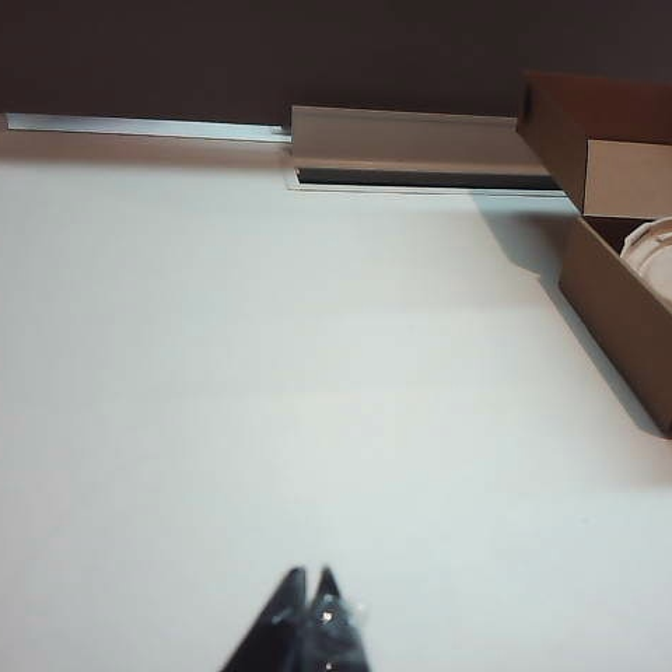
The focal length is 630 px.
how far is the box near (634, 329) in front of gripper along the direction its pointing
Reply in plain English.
Close to 303 millimeters.
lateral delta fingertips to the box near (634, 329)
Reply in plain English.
Approximately 177 millimeters to the right.
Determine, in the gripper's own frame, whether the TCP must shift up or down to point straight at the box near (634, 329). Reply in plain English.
It's down in the gripper's frame.
